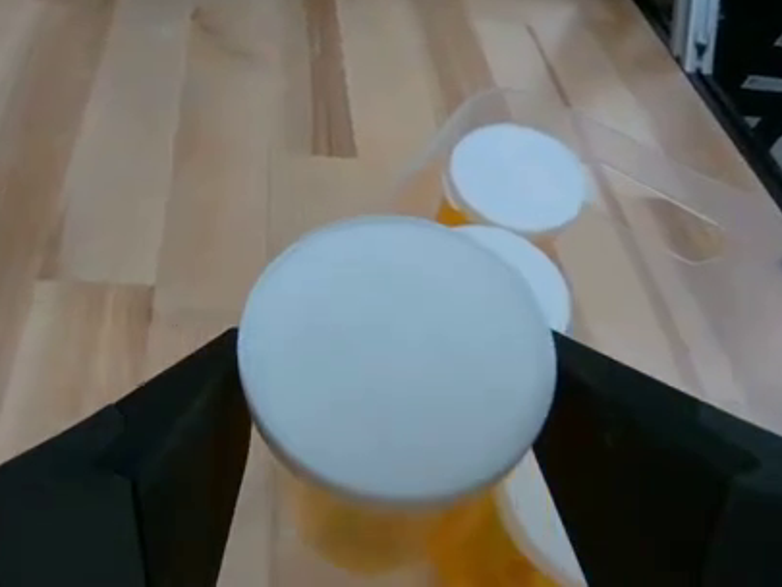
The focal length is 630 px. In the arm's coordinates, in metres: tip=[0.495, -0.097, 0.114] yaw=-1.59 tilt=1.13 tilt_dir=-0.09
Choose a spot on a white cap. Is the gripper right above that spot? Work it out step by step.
White cap: at (396, 342)
Where the gripper would land: (393, 354)
Gap right in the image ~ -0.005 m
Gap up in the image ~ -0.012 m
Image right, in the arm's axes = (cos(yaw), sin(yaw)) = (cos(-1.59), sin(-1.59)) = (-0.019, -1.000)
Image up, in the arm's axes = (-sin(yaw), cos(yaw)) = (1.000, -0.019)
Move = gap right * image right + gap up * image up = -0.005 * (-0.019, -1.000) + (-0.012) * (1.000, -0.019) = (-0.012, 0.005) m
New position = tip + move = (0.495, -0.097) + (-0.012, 0.005) = (0.483, -0.092) m
Distance to move = sqrt((-0.012)**2 + 0.005**2) = 0.013 m
Lined up (within 0.02 m)? 0.013 < 0.02, so yes
